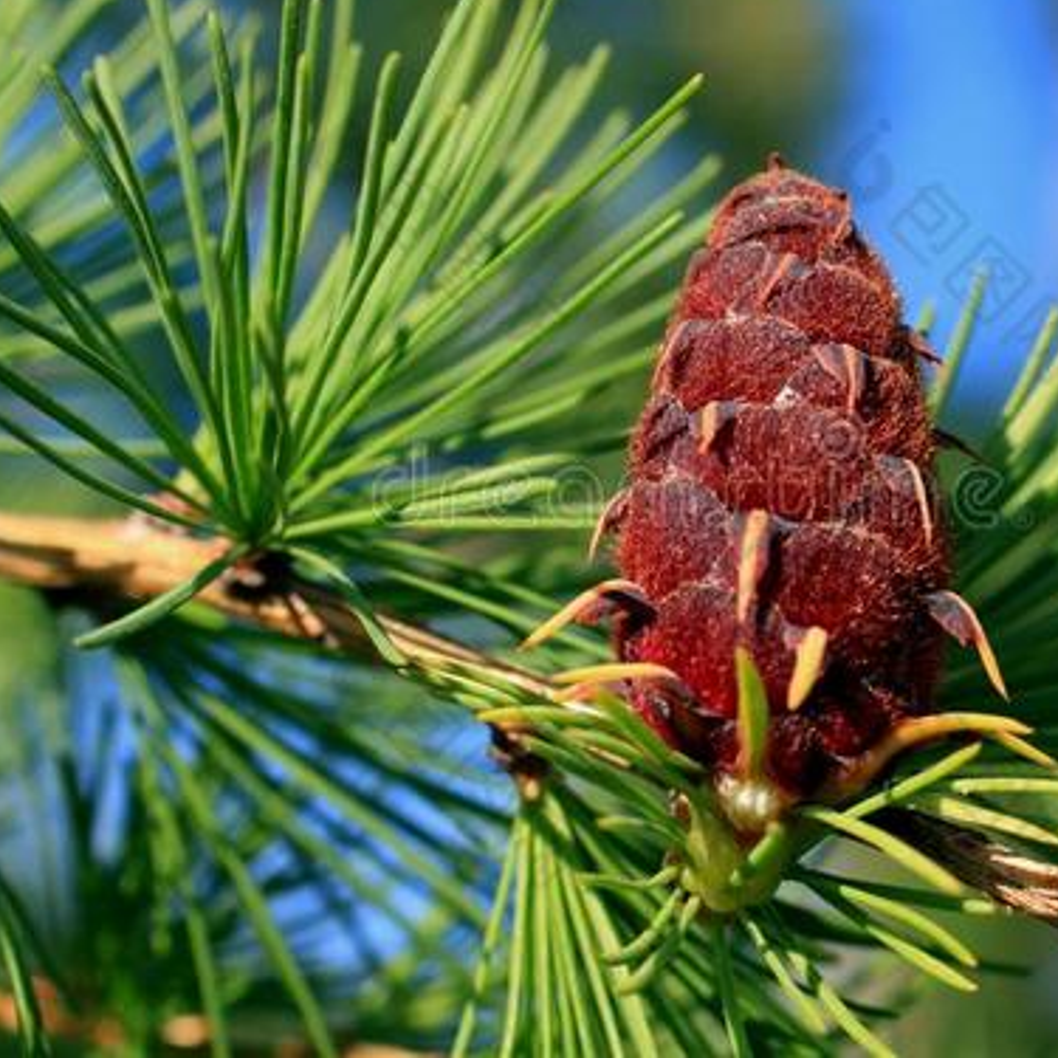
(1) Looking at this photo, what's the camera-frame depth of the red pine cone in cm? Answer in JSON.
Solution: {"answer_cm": 13.9}
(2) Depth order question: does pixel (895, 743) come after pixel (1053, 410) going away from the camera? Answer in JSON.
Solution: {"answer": false}
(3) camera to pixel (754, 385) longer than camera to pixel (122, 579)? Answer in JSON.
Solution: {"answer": false}
